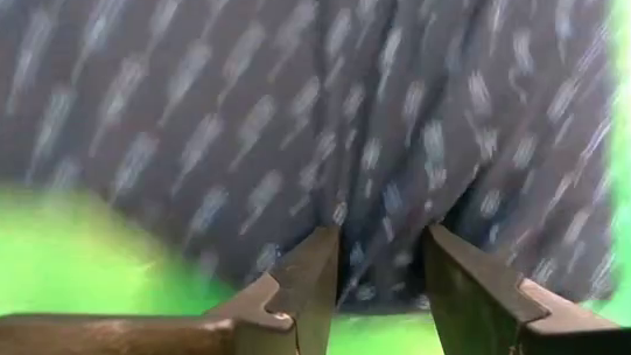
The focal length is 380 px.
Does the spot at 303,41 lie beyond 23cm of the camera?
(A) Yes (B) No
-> B
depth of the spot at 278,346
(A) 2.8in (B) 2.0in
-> B
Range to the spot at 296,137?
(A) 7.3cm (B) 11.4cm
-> B
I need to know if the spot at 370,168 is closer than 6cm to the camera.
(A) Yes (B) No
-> B
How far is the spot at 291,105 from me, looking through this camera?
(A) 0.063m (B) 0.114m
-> B
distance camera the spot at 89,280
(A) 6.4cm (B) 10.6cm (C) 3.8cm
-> B
